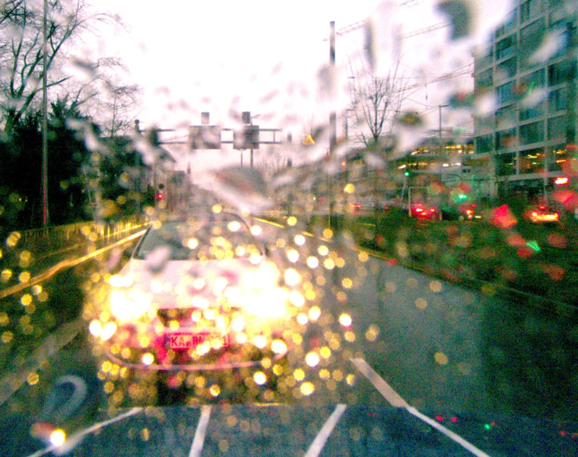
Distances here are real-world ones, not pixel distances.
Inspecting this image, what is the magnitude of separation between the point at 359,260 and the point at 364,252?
36.6 inches

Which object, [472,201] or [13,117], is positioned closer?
[13,117]

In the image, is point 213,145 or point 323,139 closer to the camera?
point 323,139

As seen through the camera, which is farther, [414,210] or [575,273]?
[414,210]

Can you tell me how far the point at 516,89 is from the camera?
57883mm

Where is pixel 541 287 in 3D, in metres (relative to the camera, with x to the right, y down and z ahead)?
(3.96, 0.94, 7.54)

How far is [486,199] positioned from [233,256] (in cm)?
7556

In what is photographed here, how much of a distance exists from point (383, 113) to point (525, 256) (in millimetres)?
6257

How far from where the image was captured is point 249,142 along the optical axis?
2831 centimetres

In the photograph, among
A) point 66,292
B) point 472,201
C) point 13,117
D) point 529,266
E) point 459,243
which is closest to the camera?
point 66,292

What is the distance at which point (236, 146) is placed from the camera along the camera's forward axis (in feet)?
93.6

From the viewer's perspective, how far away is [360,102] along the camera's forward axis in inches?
574

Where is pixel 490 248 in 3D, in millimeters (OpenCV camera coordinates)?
(5876, 558, 13700)

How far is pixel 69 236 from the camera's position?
11737 mm

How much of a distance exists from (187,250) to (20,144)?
16.9 m

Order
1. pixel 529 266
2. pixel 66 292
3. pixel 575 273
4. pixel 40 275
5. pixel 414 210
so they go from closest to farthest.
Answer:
pixel 66 292 < pixel 40 275 < pixel 575 273 < pixel 529 266 < pixel 414 210

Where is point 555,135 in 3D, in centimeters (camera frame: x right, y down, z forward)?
(2973, -1100, 5279)

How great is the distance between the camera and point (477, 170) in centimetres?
8295

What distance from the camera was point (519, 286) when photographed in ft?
25.5

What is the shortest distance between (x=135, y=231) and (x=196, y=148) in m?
9.44

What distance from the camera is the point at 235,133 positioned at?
28432 mm

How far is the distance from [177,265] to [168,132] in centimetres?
2423

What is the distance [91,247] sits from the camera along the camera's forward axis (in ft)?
42.8
